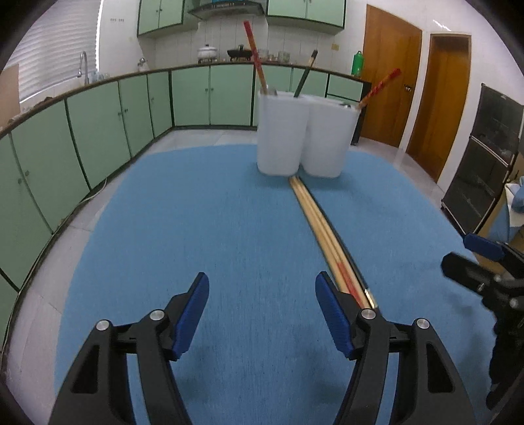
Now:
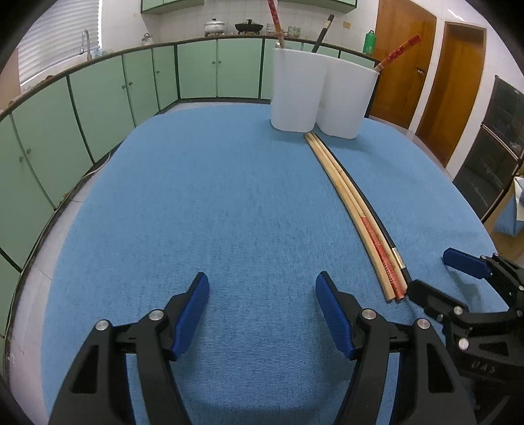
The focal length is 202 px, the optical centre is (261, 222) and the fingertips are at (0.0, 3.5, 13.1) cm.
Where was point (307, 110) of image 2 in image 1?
[290, 154]
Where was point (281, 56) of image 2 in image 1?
[264, 104]
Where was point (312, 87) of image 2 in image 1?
[294, 133]
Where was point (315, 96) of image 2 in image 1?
[297, 141]
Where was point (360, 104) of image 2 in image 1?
[342, 144]
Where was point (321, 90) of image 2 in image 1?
[303, 134]
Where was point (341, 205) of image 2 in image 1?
[319, 251]
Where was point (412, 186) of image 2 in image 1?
[393, 221]
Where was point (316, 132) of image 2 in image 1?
[300, 174]
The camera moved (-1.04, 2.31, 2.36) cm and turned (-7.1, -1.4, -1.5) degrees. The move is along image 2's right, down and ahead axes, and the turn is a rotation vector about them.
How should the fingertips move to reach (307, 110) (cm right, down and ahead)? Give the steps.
In image 1: (290, 154)
Lens distortion: too large to triangulate
Depth by eye ≈ 24.1 cm
Right of the camera ≈ 6.2 cm
Down from the camera ≈ -15.4 cm
Offset = (right, down, depth) − fingertips = (6.2, -15.4, 24.1) − (0.0, 3.5, 13.1) = (6.2, -18.9, 11.0) cm
Between the fingers? no
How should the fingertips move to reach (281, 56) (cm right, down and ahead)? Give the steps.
In image 1: (264, 104)
Lens distortion: too large to triangulate
Depth by eye ≈ 18.1 cm
Right of the camera ≈ 2.4 cm
Down from the camera ≈ -20.1 cm
Offset = (right, down, depth) − fingertips = (2.4, -20.1, 18.1) − (0.0, 3.5, 13.1) = (2.4, -23.6, 5.0) cm
Between the fingers? no
